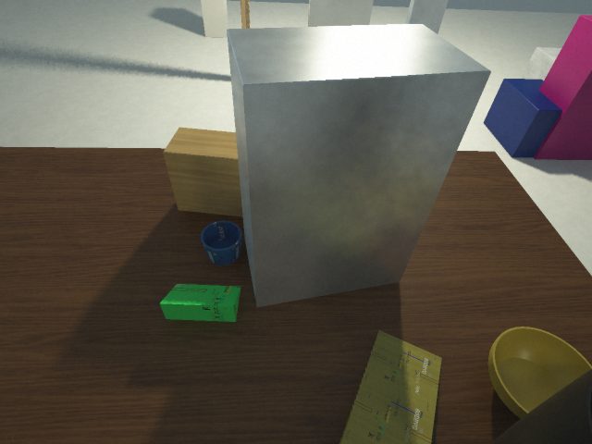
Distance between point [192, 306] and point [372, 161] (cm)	22.9
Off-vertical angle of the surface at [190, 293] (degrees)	56
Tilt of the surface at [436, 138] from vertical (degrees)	0
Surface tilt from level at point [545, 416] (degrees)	89
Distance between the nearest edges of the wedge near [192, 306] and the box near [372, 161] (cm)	1.4
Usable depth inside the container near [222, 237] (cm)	2.7
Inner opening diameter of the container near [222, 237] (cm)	4.4
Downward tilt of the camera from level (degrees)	45
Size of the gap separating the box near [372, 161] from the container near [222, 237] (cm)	0.4
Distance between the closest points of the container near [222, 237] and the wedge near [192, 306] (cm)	2.9
